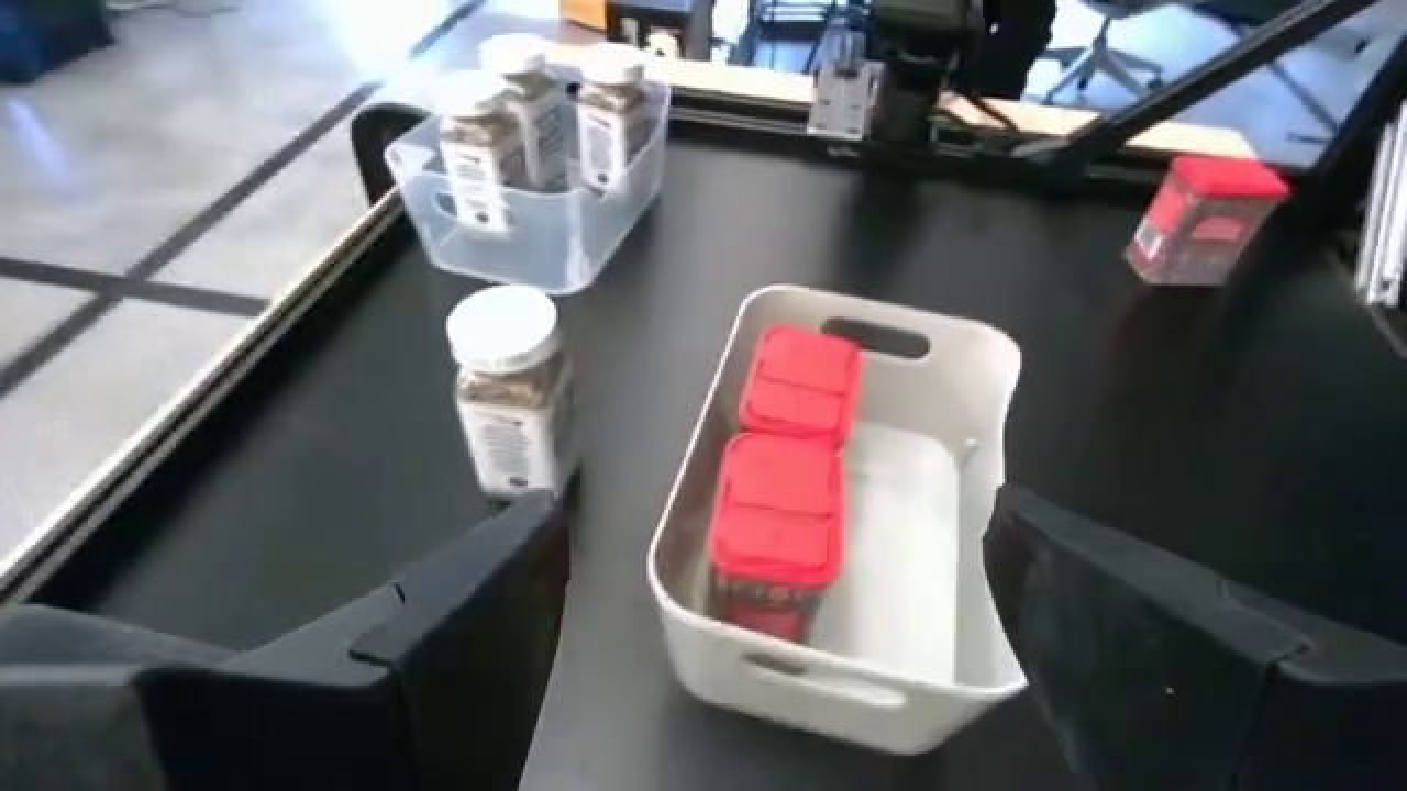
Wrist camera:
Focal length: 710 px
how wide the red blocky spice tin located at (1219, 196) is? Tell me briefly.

Around 0.075 metres across.

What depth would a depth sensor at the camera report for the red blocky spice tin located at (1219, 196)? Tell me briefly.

The red blocky spice tin located at (1219, 196) sits about 0.487 metres away.

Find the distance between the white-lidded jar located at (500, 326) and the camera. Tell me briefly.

Its depth is about 0.297 metres.

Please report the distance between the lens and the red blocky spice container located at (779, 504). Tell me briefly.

Estimated at 0.268 metres.

